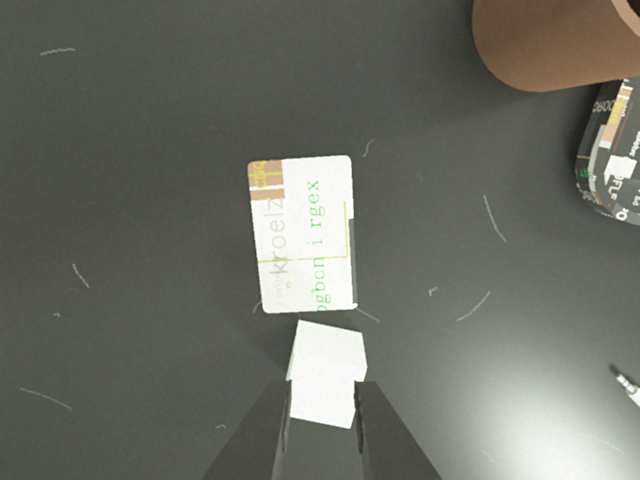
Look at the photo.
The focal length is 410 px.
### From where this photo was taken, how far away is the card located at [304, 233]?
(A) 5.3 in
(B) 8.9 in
(B) 8.9 in

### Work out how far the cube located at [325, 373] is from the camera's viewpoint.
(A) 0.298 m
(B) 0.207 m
(B) 0.207 m

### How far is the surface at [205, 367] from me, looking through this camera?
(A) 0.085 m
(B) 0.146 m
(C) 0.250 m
(C) 0.250 m

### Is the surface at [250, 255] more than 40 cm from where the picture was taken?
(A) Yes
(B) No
(B) No

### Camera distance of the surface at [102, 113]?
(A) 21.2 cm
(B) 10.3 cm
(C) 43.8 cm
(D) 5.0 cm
(A) 21.2 cm

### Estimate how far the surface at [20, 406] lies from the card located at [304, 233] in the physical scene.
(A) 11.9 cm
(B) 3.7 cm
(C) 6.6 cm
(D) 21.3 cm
(D) 21.3 cm

